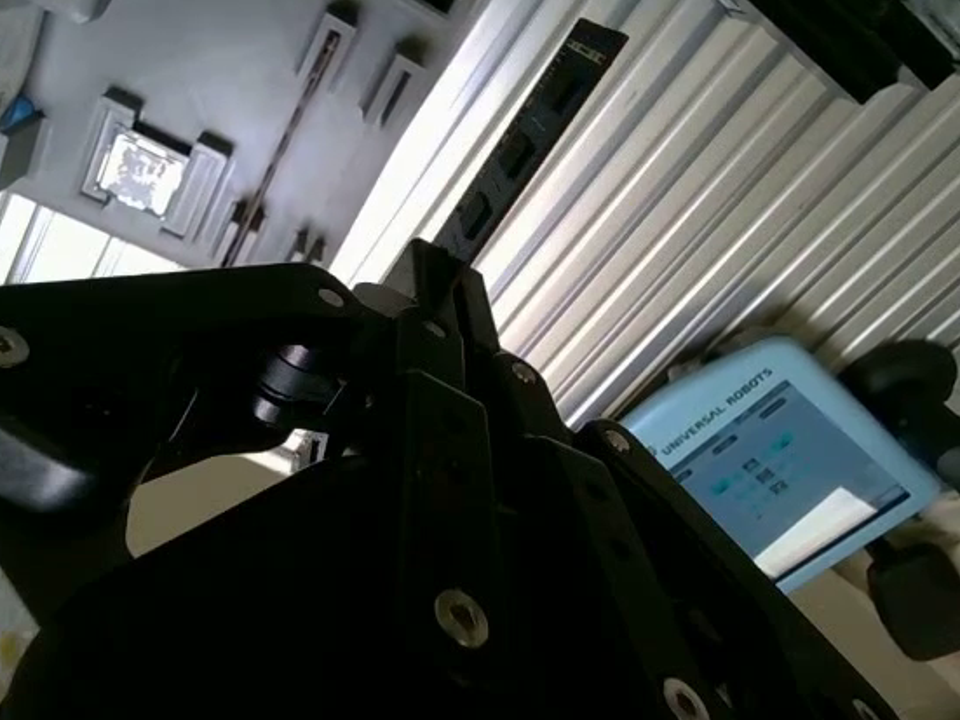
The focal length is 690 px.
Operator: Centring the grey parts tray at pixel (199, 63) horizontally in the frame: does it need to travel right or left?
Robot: right
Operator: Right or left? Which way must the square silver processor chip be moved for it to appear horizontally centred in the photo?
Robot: right
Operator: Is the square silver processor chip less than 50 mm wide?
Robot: yep
